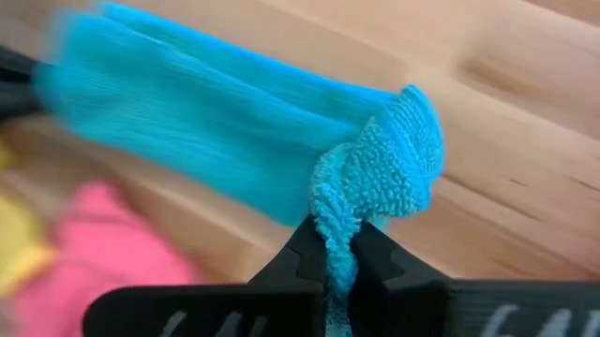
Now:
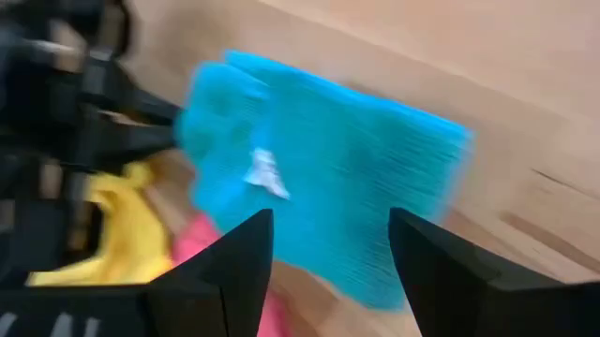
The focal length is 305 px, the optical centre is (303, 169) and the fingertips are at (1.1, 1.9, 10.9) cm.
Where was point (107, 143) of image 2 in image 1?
out of view
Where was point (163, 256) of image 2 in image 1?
[40, 245]
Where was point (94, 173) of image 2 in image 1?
out of view
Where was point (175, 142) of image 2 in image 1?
[42, 107]
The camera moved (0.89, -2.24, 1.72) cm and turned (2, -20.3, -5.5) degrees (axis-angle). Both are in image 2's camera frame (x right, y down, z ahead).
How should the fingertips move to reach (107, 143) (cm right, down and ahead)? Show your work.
Match in image 1: out of view, so can't triangulate
Depth ~ 18.5 cm
Right of the camera = (x - centre x) * depth / focal length = (107 - 303) * 18.5 / 305 = -11.9 cm
Down from the camera = (y - centre y) * depth / focal length = (143 - 169) * 18.5 / 305 = -1.6 cm
From the fingertips = (right, down, depth) - fingertips = (-11.9, -1.6, 18.5) - (1.1, 1.9, 10.9) = (-13.0, -3.5, 7.6) cm
Between the fingers? no
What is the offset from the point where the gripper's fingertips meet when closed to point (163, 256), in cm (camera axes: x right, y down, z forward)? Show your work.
Match in image 1: (40, 245)
Lens distortion: small
Without the rotation = (40, 245) rotated by (-2, 20.3, 5.5) degrees = (183, 224)
Parallax in y = 224 - 256 = -32 px
Pixels from centre = 224 - 169 = 55 px
Depth = (focal length * move down - pixels from centre * move ahead) / parallax = (305 * (-2.24) - 55 * 1.72) / (-32) = (-683.2 - 94.6) / (-32) = -777.8 / (-32) = 24.3 cm
Right of the camera = (x - centre x) * depth / focal length = (163 - 303) * 24.3 / 305 = -11.2 cm
Down from the camera = (y - centre y) * depth / focal length = (256 - 169) * 24.3 / 305 = 6.9 cm
From the fingertips = (right, down, depth) - fingertips = (-11.2, 6.9, 24.3) - (1.1, 1.9, 10.9) = (-12.3, 5.0, 13.4) cm
Between the fingers? no
